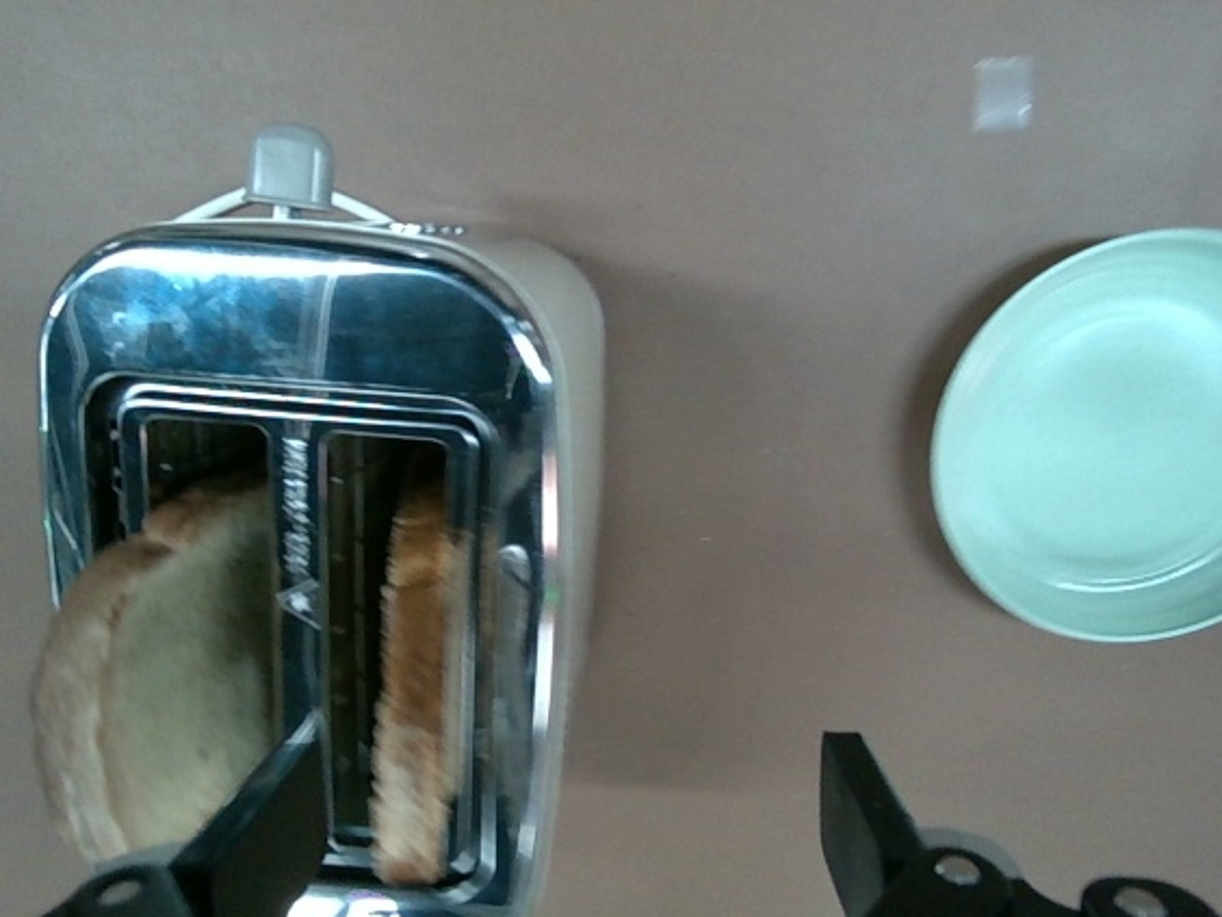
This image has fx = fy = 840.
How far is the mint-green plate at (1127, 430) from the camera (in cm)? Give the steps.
Real span ≈ 19.7 cm
Edge pixels: (1124, 239), (1124, 640)
Apparent span = 640 - 239 = 401 px
Depth = focal length × real span / apparent span = 840 × 19.7 / 401 = 41.3 cm
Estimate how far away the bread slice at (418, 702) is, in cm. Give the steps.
Real span ≈ 11.8 cm
Edge pixels: (410, 884), (430, 462)
Apparent span = √((430 - 410)² + (884 - 462)²) = 422 px
Depth = focal length × real span / apparent span = 840 × 11.8 / 422 = 23.5 cm
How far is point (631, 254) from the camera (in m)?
0.397
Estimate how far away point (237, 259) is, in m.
0.223
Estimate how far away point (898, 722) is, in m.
0.451
